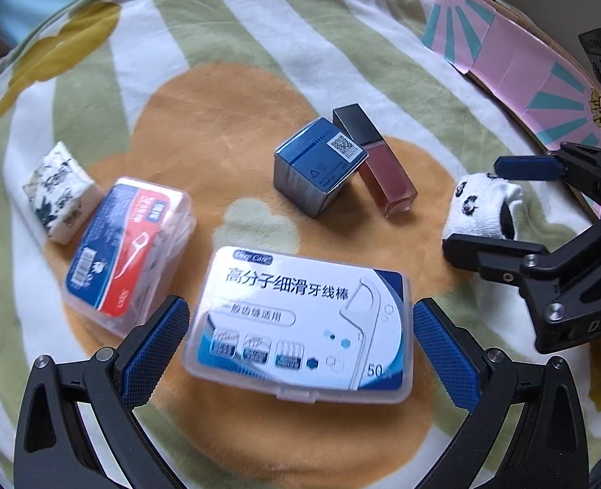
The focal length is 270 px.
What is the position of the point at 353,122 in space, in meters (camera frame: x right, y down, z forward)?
(0.035, -0.080, 0.162)

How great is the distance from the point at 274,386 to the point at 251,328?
0.023 m

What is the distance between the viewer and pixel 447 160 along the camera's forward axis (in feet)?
0.555

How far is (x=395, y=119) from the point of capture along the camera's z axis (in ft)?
0.593

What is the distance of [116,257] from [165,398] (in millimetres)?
71

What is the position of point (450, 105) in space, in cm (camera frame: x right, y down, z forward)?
(13.7, -12.5, 19.1)

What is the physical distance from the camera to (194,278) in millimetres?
131

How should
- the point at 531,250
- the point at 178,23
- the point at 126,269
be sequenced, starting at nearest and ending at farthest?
the point at 531,250, the point at 126,269, the point at 178,23

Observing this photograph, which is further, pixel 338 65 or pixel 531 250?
pixel 338 65

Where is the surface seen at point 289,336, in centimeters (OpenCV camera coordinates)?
(-0.4, 3.4, 9.4)

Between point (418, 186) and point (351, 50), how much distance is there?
0.155 metres

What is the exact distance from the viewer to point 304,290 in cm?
10.3

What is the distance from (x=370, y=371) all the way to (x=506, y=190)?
12.3cm

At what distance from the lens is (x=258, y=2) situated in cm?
20.0

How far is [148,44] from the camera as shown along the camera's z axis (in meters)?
0.173

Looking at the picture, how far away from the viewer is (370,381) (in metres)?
0.087

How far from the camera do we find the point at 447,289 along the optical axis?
0.447 ft

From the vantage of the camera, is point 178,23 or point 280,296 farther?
point 178,23

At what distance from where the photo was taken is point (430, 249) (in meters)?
0.144

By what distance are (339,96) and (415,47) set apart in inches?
5.80

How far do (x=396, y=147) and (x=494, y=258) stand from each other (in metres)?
0.105

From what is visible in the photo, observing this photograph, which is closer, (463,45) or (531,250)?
(531,250)

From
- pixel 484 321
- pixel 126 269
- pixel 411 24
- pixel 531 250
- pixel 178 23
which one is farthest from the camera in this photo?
pixel 411 24
